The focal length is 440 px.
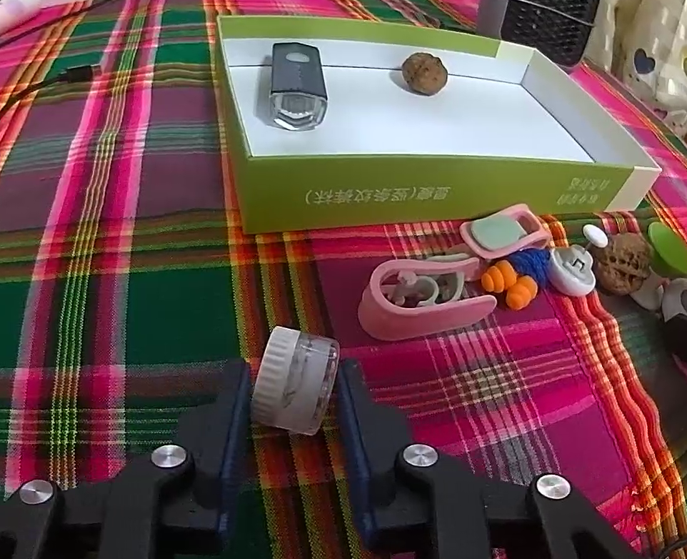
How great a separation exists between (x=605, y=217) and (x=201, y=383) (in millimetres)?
224

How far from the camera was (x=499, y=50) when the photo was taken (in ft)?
0.928

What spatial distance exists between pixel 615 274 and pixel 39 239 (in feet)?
0.803

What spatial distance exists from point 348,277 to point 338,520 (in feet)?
0.278

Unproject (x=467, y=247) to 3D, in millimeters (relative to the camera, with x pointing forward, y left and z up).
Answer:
(159, -46, 11)

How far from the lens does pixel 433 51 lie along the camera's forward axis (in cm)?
27.1

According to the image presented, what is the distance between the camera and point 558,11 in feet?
0.980

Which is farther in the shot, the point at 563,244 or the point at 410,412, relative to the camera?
the point at 563,244

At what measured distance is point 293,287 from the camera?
152 mm

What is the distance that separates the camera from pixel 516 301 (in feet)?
0.516

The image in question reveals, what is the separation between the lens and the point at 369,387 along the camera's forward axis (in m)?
0.135

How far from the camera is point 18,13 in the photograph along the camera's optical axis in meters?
0.253

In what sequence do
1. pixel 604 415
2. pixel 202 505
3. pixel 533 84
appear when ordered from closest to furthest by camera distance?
pixel 202 505, pixel 604 415, pixel 533 84

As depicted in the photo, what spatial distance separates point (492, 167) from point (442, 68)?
0.120 metres

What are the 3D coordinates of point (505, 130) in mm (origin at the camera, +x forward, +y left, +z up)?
(255, -105, 92)

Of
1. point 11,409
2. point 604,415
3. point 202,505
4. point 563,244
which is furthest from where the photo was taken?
point 563,244

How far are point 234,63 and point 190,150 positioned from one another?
0.090m

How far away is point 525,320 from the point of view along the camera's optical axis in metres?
0.164

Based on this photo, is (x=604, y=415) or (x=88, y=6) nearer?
(x=604, y=415)

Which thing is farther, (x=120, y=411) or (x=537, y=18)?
(x=537, y=18)

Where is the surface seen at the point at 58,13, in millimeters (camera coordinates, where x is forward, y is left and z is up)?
(290, 259, 249)

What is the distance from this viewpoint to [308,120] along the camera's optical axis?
0.673ft

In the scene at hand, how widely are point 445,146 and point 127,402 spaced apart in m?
0.197
